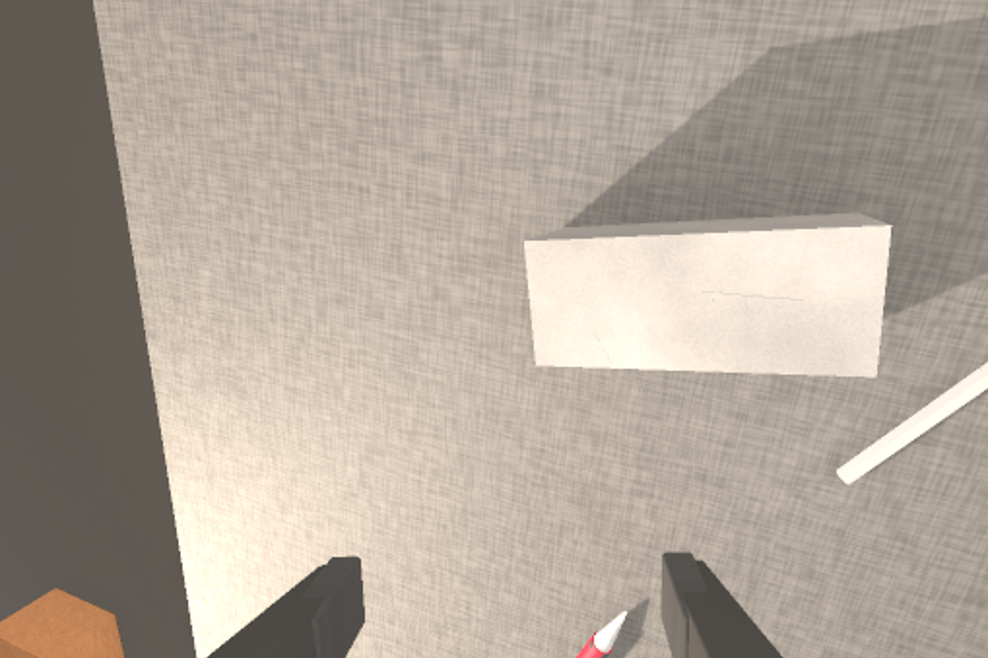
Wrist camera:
Tell me which way, left or right, the TCP should go for the driver bit located at (936,410). Reply in plain English.
To line up with the driver bit located at (936,410), the gripper must shift right.
Estimate the gripper-frame move that brings the fingertips to the block located at (713,296). Reply in plain English.
Seen from the gripper's frame, the fingertips reach the block located at (713,296) by moving 5.3 centimeters right, 5.6 centimeters up and 5.3 centimeters forward.
What depth would a depth sensor at the camera report for the driver bit located at (936,410)? Reply in plain English.
In this image, the depth of the driver bit located at (936,410) is roughly 17.4 centimeters.
